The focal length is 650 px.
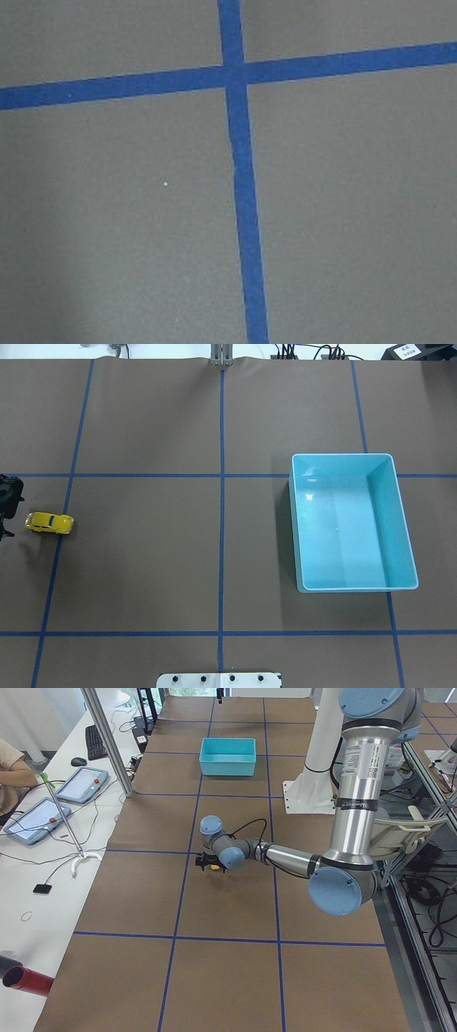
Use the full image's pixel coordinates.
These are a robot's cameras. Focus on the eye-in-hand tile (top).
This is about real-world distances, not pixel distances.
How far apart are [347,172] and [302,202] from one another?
0.025 metres

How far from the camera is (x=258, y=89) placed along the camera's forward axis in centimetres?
29.8

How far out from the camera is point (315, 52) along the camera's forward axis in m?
0.298

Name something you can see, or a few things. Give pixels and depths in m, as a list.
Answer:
- tape crossing (233, 78): 0.295 m

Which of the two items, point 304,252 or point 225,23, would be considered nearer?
point 225,23

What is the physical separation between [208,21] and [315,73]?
0.181ft

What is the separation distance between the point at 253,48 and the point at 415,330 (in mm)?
157

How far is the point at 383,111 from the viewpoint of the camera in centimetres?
30.7

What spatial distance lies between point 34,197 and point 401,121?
0.174 m

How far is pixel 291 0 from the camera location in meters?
0.293

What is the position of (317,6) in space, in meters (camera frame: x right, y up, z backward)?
(0.041, 0.076, -0.295)

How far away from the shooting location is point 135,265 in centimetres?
30.3

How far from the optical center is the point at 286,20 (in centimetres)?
29.4

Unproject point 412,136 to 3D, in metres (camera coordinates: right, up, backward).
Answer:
(0.086, 0.017, -0.311)

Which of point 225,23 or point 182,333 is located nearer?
point 225,23

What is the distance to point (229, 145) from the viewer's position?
0.984 ft

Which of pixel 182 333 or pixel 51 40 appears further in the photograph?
pixel 182 333

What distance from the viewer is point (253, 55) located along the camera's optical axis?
0.295 meters
